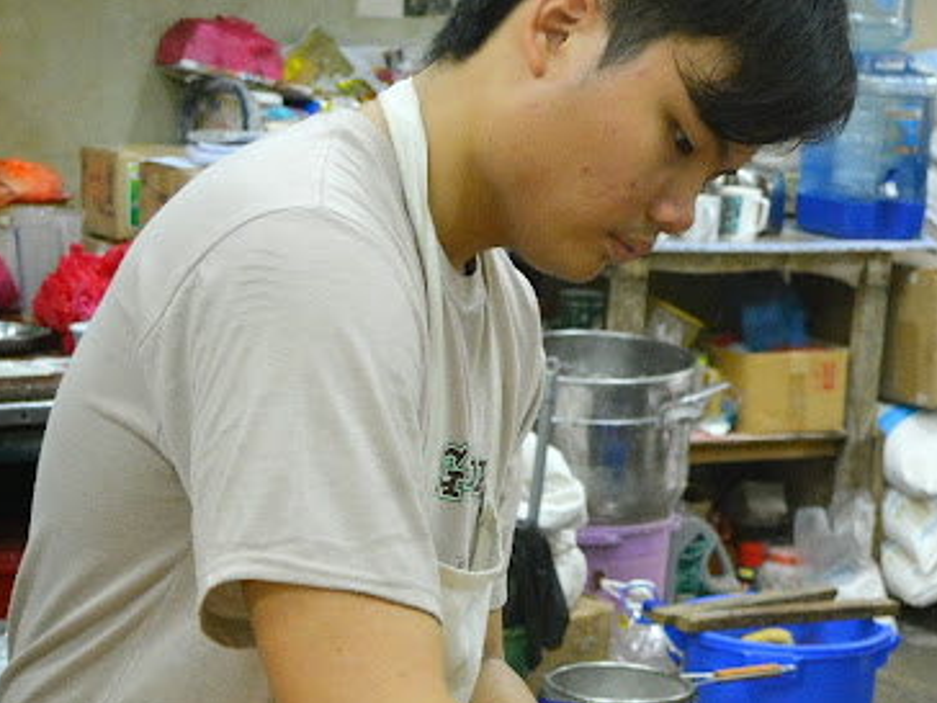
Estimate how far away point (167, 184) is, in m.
4.45
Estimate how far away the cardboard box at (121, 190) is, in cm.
459.4
